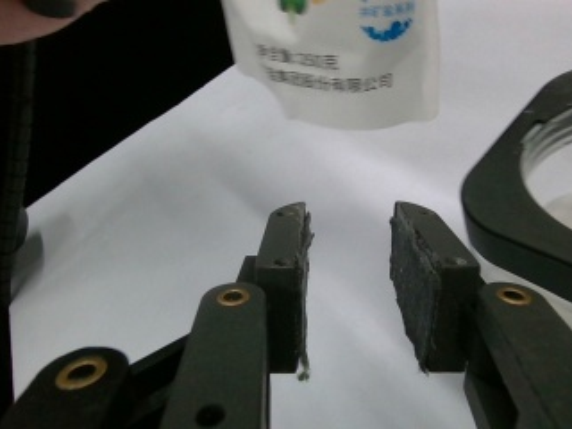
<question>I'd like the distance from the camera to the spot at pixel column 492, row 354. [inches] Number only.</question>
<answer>2.4</answer>
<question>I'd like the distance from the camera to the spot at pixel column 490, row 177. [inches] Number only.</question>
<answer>3.9</answer>
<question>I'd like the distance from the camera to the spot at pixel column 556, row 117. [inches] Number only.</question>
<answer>4.1</answer>
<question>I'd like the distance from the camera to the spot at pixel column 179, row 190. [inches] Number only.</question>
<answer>12.8</answer>
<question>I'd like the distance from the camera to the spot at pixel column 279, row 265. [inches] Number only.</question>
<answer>3.0</answer>
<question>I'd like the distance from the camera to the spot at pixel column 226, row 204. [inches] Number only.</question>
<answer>11.2</answer>
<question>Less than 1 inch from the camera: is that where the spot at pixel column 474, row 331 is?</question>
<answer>Nope</answer>
